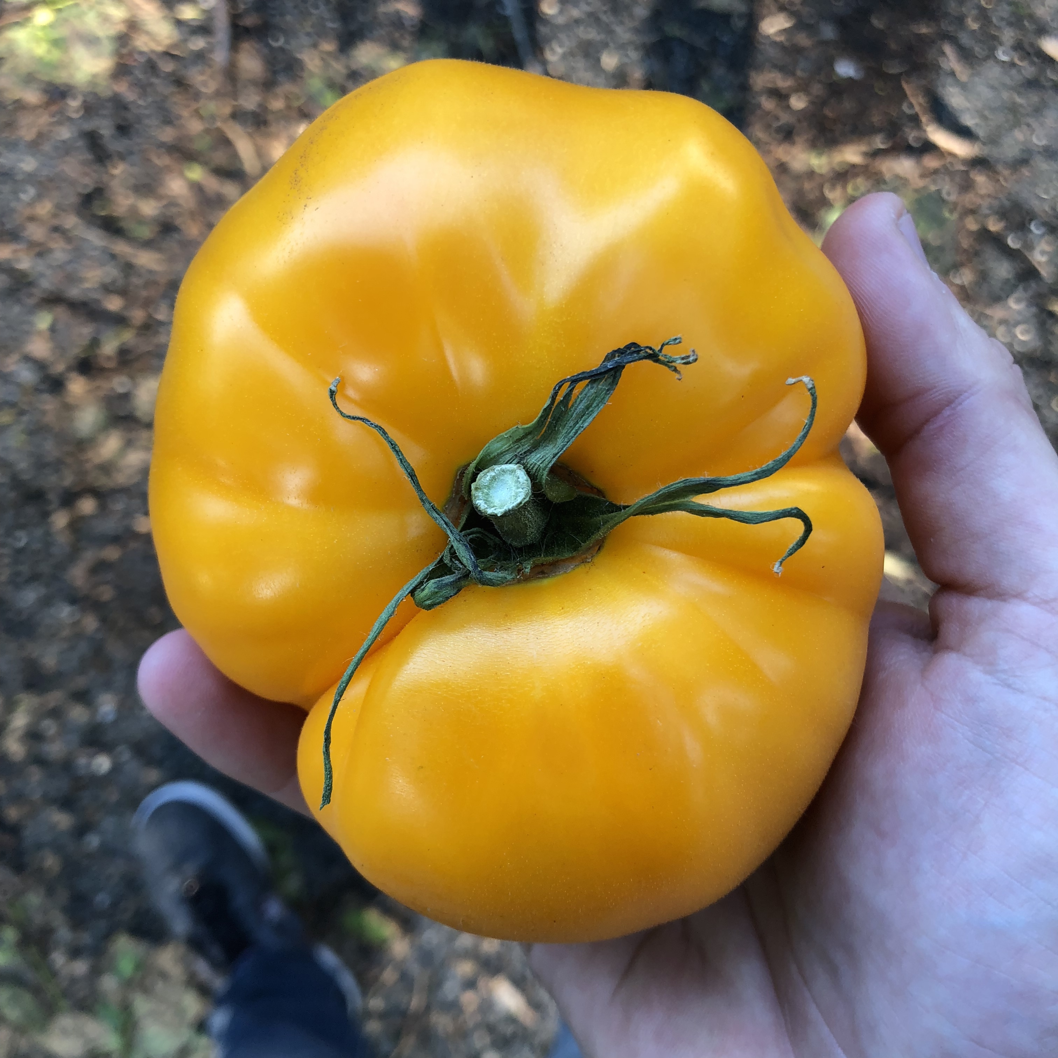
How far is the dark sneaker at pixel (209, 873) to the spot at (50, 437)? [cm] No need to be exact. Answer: That's roughly 41 cm.
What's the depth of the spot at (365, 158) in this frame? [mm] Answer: 732 mm from the camera.
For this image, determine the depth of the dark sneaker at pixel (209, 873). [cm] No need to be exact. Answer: I'd estimate 120 cm.
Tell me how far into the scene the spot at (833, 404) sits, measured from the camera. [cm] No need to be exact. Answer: Maybe 77 cm.
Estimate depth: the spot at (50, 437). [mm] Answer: 1170 mm or so.
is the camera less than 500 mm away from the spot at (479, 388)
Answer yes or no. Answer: No.
